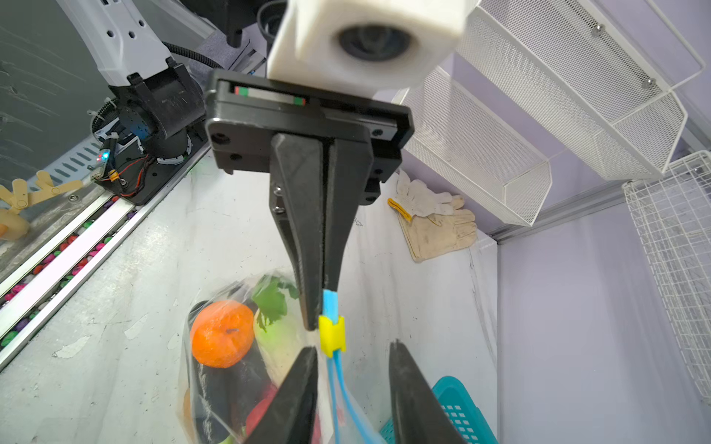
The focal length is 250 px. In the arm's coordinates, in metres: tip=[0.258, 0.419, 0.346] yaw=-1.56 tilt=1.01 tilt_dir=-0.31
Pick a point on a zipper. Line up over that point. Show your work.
Zipper: pixel (333, 337)
Going straight down, the gripper lands at: (333, 356)
Error right in the picture: about -0.001 m
Error up in the picture: about 0.007 m
Picture right, in the arm's axes = (cos(yaw), sin(yaw)) = (cos(-1.56), sin(-1.56)) = (0.011, -1.000)
Picture up, in the arm's axes = (-sin(yaw), cos(yaw)) = (1.000, 0.011)
Move = error right * picture right + error up * picture up = -0.001 * (0.011, -1.000) + 0.007 * (1.000, 0.011) = (0.007, 0.001) m
Goal = tip + move = (0.258, 0.419) + (0.007, 0.001) = (0.265, 0.420) m
Distance to move = sqrt(0.007^2 + 0.001^2) = 0.007 m
Lined up already (within 0.02 m)? 0.007 < 0.02, so yes
